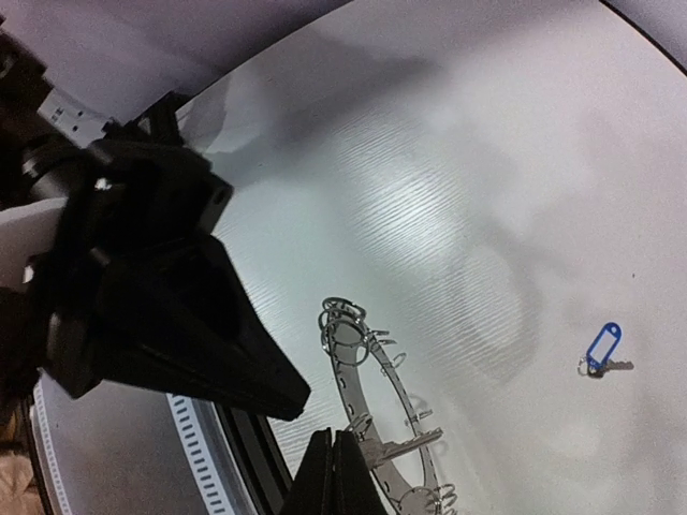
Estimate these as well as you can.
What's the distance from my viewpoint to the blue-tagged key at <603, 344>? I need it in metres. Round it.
The blue-tagged key at <603, 344> sits about 0.28 m away.

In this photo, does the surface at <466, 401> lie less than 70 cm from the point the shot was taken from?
Yes.

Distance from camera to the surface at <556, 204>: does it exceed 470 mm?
No.

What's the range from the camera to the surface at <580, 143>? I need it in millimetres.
Depth: 339 mm.

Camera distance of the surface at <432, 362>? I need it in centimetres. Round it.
I'd say 33 cm.

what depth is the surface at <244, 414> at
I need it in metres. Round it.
Somewhere near 0.38 m.

